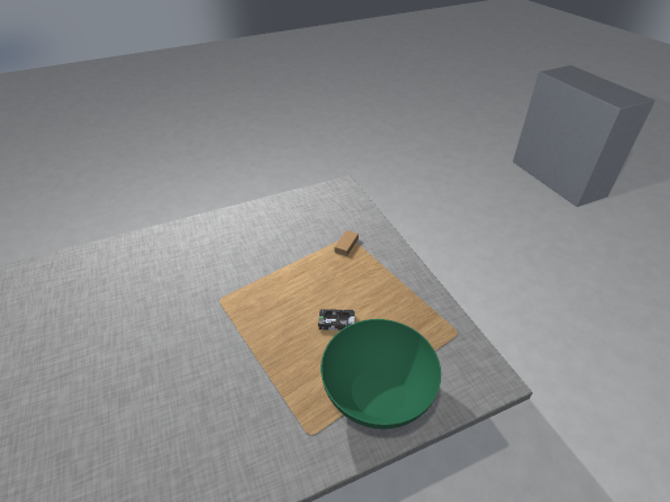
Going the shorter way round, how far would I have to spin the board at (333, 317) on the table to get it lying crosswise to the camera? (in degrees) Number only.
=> 4
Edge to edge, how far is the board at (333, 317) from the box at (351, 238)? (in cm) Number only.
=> 19.7
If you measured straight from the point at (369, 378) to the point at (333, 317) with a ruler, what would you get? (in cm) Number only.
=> 17.4
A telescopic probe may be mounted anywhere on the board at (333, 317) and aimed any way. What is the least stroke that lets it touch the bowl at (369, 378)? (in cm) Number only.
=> 6.9
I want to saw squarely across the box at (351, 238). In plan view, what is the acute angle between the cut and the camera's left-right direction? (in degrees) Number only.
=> 27
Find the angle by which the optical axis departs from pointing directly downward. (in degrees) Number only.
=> 47
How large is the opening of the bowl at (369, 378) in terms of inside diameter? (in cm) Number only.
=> 21.3
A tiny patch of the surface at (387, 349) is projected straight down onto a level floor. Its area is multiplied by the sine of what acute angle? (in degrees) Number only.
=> 39
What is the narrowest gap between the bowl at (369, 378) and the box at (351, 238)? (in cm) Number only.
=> 29.6
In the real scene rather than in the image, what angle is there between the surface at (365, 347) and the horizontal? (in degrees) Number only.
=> 53
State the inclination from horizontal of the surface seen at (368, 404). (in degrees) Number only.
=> 1
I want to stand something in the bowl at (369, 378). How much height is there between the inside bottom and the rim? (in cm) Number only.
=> 8.9
